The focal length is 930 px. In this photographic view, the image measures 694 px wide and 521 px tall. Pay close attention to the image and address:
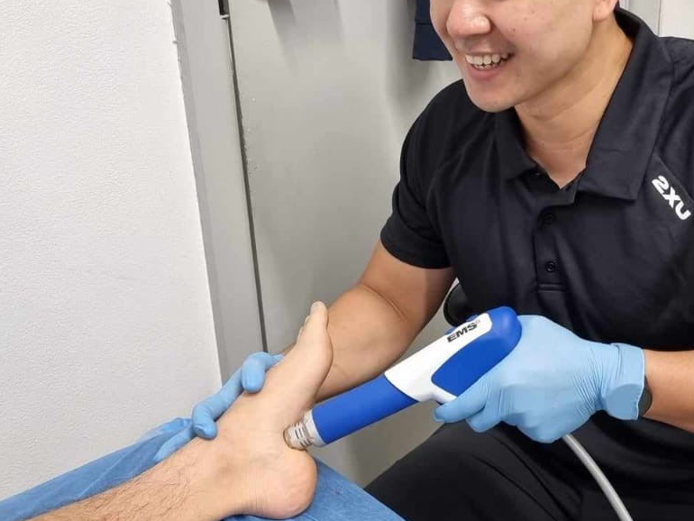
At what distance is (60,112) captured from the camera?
44.6 inches

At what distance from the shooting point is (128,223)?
1.24 metres

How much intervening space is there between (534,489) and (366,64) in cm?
69

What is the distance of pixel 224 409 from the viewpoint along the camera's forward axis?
1.07 meters

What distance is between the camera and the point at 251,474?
958 mm

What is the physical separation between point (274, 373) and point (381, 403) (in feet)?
0.60

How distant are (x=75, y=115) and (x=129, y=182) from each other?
116mm

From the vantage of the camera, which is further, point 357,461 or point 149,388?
point 357,461

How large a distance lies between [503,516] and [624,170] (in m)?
0.46

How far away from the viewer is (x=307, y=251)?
1.47 m

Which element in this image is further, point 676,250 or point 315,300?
point 315,300

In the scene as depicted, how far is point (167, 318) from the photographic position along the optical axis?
1.33 meters

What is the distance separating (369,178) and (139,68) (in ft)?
1.56

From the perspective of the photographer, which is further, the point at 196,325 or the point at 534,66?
the point at 196,325

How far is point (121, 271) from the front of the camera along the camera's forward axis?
1257mm

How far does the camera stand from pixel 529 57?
0.98 meters

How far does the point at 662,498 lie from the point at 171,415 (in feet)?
2.28

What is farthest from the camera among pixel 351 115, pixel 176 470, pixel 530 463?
pixel 351 115

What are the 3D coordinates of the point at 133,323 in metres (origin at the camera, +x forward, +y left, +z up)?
(1.30, 0.29, -0.08)

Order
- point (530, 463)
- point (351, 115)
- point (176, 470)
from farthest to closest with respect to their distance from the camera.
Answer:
1. point (351, 115)
2. point (530, 463)
3. point (176, 470)

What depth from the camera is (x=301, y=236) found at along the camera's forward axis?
1.45 m

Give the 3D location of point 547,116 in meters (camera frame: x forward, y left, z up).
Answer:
(1.08, -0.24, 0.17)

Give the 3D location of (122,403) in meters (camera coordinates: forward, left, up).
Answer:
(1.33, 0.31, -0.19)
